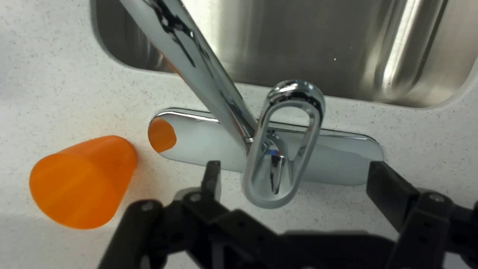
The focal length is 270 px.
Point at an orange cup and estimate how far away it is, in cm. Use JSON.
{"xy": [82, 183], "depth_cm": 28.4}
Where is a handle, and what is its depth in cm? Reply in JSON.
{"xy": [285, 179], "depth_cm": 19.9}
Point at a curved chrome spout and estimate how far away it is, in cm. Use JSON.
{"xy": [202, 71], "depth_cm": 16.7}
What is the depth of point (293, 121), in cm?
29.0
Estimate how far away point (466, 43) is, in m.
0.29
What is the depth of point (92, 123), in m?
0.30
